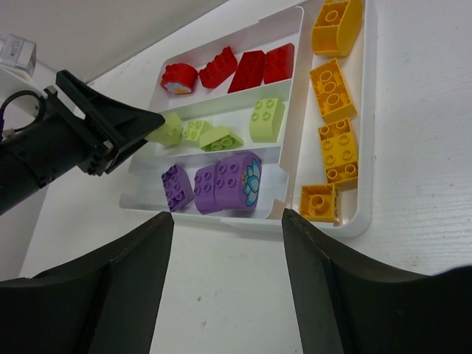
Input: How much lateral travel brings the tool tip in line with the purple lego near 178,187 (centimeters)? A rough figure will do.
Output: Left by 7 cm
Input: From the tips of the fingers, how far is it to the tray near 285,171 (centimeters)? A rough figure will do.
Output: 16 cm
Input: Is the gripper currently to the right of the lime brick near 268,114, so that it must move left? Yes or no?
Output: No
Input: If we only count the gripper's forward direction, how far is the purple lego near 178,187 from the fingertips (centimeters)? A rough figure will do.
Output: 15 cm
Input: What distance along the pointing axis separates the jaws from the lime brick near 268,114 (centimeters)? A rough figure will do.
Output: 19 cm
